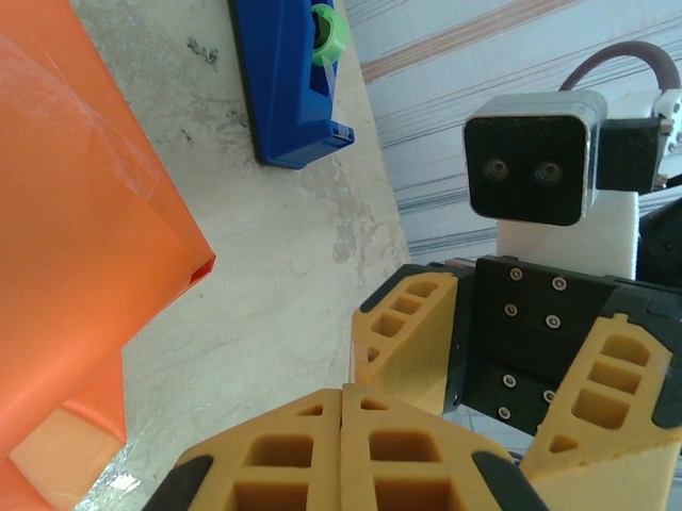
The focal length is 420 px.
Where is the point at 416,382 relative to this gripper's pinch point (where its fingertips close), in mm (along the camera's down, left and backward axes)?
(11, -27, -52)

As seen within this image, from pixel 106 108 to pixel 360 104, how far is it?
17.59 inches

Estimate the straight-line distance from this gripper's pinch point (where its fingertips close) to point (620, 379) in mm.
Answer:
75

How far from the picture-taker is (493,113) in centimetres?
14.3

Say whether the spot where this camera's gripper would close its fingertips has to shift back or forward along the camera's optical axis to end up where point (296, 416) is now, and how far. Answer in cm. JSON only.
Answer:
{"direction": "back", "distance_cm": 1.7}

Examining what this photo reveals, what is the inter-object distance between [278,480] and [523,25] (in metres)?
0.658

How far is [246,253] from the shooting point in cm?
31.0

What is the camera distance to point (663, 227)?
0.624 ft

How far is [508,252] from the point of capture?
176mm

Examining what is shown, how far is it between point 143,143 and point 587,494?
17.4cm

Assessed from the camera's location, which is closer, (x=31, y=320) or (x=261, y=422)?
(x=261, y=422)

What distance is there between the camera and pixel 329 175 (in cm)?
44.6

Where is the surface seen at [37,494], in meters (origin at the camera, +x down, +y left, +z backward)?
(0.099, 0.122, -0.168)

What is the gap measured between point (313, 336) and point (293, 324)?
0.032 meters

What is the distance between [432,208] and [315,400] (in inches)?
25.00

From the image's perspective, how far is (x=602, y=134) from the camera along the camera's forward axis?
13.3cm

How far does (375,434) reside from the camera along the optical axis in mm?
71

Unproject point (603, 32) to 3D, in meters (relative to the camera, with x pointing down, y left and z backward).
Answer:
(-0.282, -0.341, -0.525)

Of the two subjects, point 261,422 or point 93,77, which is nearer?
point 261,422

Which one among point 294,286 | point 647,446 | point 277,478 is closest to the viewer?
point 277,478

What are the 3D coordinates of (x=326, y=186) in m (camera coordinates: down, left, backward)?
(-0.069, 0.011, -0.434)

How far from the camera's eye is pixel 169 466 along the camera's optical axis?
22.8 cm

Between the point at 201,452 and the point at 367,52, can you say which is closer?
the point at 201,452

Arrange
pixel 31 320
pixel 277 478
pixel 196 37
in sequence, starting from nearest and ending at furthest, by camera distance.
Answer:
pixel 277 478 < pixel 31 320 < pixel 196 37

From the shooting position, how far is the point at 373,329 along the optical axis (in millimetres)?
144

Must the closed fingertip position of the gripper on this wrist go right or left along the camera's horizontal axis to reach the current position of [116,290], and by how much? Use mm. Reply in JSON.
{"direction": "left", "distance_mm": 75}
